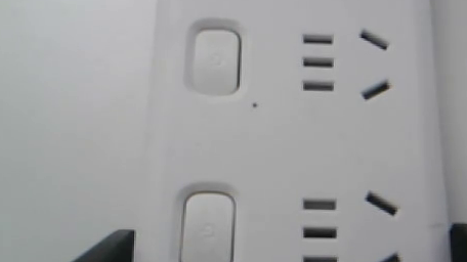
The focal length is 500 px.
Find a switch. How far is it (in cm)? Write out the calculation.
Pixel: (209, 219)
Endpoints: (182, 232), (232, 235)
Span in pixels = √((232 − 182)² + (235 − 232)²) = 50 px
Physical span ≈ 1.0 cm
Depth = focal length × physical span / span in pixels = 500 × 1.0 / 50 = 10.0 cm
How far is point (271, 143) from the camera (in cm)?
10.8
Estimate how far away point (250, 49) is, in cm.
11.4
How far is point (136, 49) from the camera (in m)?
0.147
